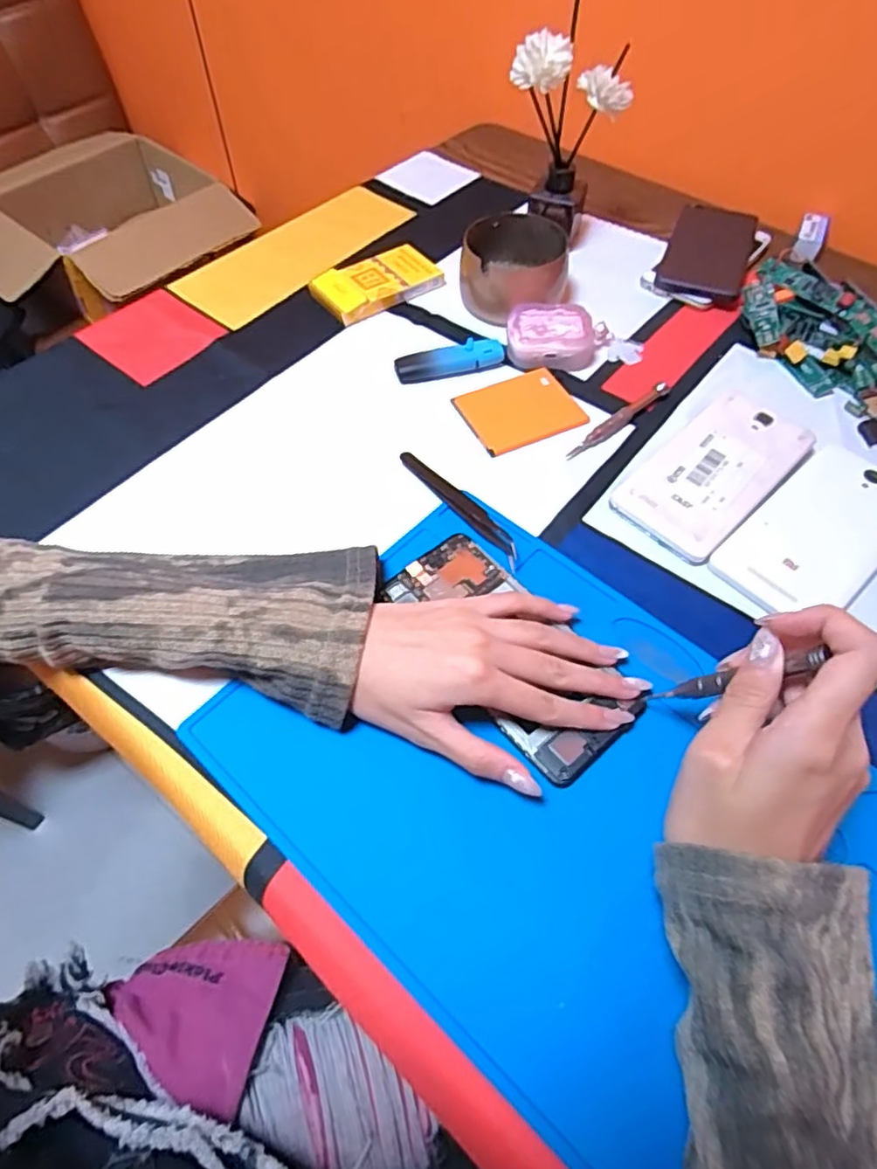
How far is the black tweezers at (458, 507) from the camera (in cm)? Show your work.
Edge pixels: (403, 452), (516, 556)
Physical size across the view: about 10.0 cm
Size in pixels = sqrt((516 - 403)^2 + (556 - 452)^2) = 154 px
Focal length: about 650 px
Depth = focal length * physical size / size in pixels = 650 * 10.0 / 154 = 42.2 cm
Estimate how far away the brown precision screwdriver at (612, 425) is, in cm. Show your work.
Edge pixels: (566, 459), (667, 385)
Physical size across the view: about 8.9 cm
Size in pixels = sqrt((667 - 566)^2 + (459 - 385)^2) = 125 px
Depth = focal length * physical size / size in pixels = 650 * 8.9 / 125 = 46.3 cm
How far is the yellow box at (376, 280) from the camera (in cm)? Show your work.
Edge pixels: (324, 306), (432, 261)
Physical size across the view: about 10.0 cm
Size in pixels = sqrt((432 - 324)^2 + (306 - 261)^2) = 117 px
Depth = focal length * physical size / size in pixels = 650 * 10.0 / 117 = 55.6 cm
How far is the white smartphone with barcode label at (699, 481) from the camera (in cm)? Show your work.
Edge pixels: (770, 411), (650, 536)
Physical size across the view: about 11.5 cm
Size in pixels = sqrt((770 - 650)^2 + (536 - 411)^2) = 173 px
Depth = focal length * physical size / size in pixels = 650 * 11.5 / 173 = 43.2 cm
